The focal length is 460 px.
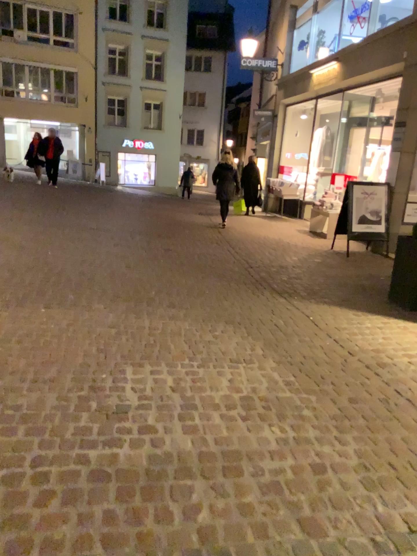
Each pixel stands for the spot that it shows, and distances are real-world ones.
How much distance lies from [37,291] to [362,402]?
277cm

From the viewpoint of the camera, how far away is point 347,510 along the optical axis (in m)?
1.83

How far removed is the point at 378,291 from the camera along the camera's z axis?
4949mm

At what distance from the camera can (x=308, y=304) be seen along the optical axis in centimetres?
451

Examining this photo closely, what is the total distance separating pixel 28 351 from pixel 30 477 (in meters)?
1.18

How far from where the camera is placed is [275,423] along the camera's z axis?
2.38m

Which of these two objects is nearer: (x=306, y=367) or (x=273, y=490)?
(x=273, y=490)

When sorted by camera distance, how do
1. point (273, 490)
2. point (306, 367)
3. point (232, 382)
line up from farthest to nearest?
point (306, 367), point (232, 382), point (273, 490)

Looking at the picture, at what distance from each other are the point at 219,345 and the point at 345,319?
1.40 metres

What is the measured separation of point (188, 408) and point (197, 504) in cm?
69

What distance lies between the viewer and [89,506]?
171cm

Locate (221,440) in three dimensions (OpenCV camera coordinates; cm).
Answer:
(7, 81, 218)

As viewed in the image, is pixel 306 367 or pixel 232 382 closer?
pixel 232 382

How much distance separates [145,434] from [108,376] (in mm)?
620

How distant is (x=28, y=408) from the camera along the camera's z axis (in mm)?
2283

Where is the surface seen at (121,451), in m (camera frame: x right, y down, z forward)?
(-0.38, 0.80, 2.03)

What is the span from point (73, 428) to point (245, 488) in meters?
0.85

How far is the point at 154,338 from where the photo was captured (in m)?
3.33

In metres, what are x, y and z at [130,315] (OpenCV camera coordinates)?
(-0.63, 0.35, 3.72)

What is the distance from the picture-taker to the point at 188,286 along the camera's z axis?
468 cm

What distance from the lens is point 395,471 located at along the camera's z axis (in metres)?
2.11

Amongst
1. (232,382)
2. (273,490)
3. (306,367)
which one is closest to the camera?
(273,490)
